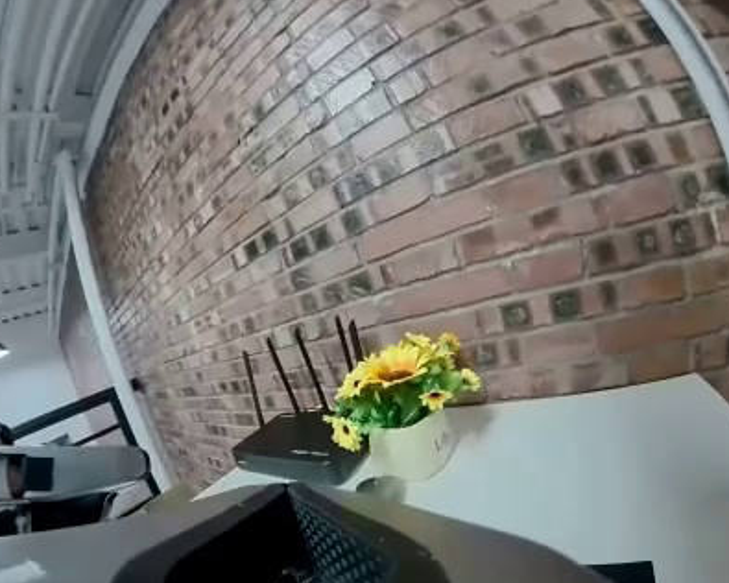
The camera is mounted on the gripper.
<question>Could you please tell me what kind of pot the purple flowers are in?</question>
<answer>The flowers are actually yellow rather than purple, and they are in a pale, off-white pot.</answer>
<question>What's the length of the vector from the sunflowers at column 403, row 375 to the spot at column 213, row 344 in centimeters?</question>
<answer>72.8</answer>
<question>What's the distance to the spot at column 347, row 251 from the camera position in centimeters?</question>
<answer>57.2</answer>
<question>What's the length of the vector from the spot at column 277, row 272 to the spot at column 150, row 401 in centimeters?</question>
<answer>136.0</answer>
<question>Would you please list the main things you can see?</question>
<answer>I can see a brick wall, a white table, a black router-like device with antennas, and yellow artificial-looking flowers in a pale pot.</answer>
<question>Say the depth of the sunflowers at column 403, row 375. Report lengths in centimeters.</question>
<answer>35.3</answer>
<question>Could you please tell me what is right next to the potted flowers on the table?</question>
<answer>A black device with several antennas.</answer>
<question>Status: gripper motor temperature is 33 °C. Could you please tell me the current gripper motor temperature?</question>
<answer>The gripper motor temperature is 33 °C.</answer>
